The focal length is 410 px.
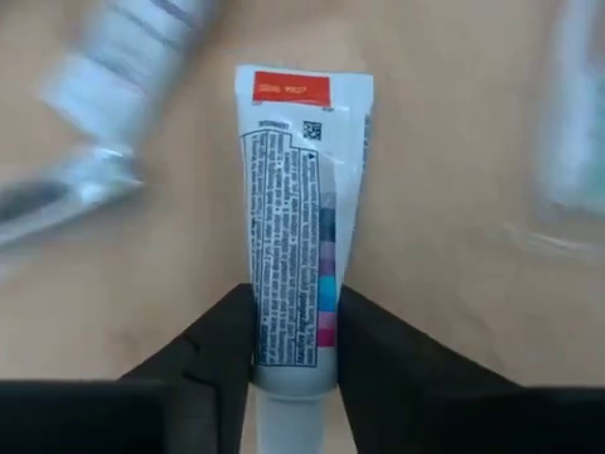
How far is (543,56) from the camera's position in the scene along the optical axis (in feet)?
0.385

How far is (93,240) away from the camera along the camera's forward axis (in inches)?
5.02

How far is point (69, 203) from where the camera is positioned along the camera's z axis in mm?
119

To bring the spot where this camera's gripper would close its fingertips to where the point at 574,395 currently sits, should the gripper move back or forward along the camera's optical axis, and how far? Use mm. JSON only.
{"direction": "back", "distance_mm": 72}

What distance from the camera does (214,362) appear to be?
2.51 inches

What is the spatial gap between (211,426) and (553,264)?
0.098m

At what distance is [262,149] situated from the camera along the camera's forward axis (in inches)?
4.06

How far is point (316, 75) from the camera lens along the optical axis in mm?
111

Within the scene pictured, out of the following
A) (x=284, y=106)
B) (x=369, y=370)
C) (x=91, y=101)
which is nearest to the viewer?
(x=369, y=370)

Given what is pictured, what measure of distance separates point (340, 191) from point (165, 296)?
0.063m

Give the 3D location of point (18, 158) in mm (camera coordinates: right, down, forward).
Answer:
(-100, -24, 133)

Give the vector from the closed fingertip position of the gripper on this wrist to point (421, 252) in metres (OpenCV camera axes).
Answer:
(0.034, -0.012, 0.007)

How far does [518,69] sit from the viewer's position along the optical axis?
0.118 meters

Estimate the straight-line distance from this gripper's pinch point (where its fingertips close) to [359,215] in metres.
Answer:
0.030

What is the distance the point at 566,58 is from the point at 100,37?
13.6 centimetres

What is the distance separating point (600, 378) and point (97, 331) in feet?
0.463

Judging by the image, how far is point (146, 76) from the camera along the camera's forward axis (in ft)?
0.401

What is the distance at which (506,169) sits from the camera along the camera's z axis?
116 millimetres

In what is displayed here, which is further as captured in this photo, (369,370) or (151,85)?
(151,85)

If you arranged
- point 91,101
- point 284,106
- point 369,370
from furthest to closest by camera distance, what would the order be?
1. point 91,101
2. point 284,106
3. point 369,370

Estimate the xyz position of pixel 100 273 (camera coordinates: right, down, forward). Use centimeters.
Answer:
(-6.6, 1.5, 12.7)

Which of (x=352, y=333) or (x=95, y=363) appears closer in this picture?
(x=352, y=333)

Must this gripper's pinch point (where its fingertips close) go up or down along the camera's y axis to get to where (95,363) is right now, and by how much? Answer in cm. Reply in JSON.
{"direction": "down", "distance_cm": 2.5}

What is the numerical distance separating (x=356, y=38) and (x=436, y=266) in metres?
0.070

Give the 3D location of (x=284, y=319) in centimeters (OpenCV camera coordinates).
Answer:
(-0.4, 2.1, 9.4)

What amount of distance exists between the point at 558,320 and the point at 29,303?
159 millimetres
